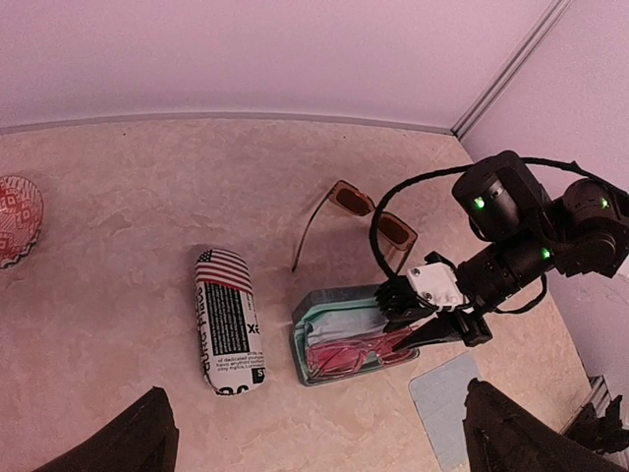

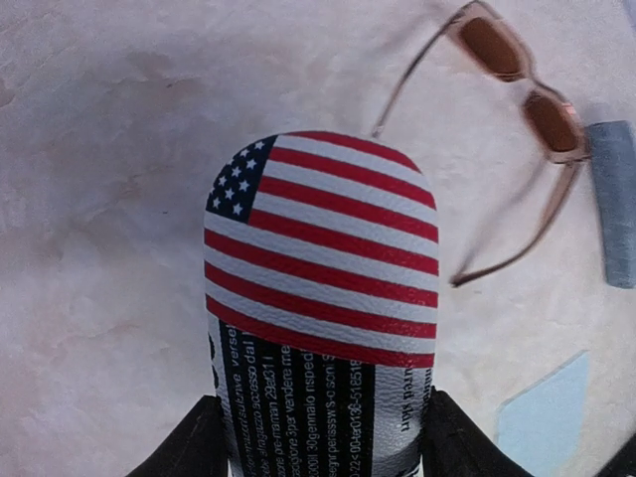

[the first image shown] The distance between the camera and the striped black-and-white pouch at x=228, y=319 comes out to 33.4cm.
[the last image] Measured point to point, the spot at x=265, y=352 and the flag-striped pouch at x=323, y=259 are 2.5cm apart.
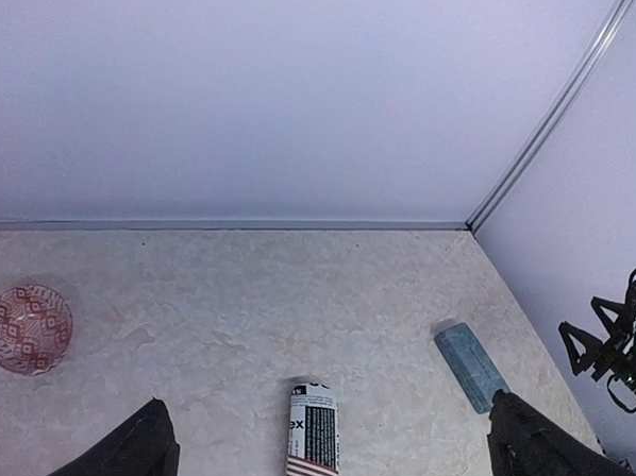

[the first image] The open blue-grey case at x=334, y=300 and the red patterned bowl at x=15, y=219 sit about 39.4cm from each other.
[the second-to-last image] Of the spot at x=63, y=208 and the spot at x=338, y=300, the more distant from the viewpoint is the spot at x=63, y=208.
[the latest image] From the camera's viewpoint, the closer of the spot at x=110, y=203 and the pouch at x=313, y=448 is the pouch at x=313, y=448.
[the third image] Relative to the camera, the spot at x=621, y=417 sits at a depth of 56.3cm.
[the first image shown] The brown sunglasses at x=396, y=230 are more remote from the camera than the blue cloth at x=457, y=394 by 8.6cm.
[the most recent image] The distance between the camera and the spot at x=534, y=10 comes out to 50.8cm.
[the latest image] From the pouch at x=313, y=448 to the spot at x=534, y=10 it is 76.9cm.
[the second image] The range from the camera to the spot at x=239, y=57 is 17.8cm.
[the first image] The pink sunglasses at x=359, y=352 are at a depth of 37.2cm.
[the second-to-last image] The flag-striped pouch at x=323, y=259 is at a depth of 7.4cm.
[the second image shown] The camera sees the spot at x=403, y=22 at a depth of 20.6cm.
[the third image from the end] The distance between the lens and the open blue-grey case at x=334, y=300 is 33.8cm.
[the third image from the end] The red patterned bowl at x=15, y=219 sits 31.1cm from the camera.
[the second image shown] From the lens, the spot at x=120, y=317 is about 16.2cm away.
